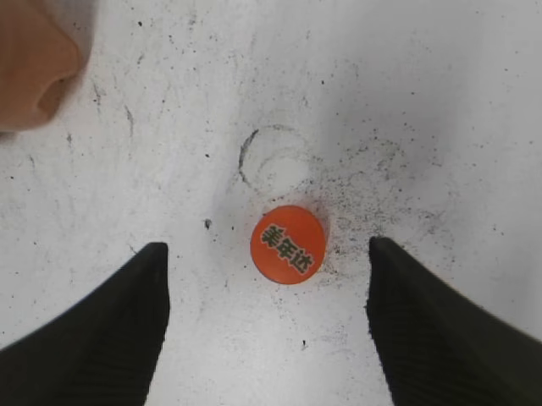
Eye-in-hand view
Q: Compute the displacement from the fingertips to the bottle in the end-effector frame. Roughly is fine.
A: 0.08 m left, then 0.05 m up, then 0.06 m forward
Q: Camera-to-orange cap range? Roughly is fine.
A: 0.16 m
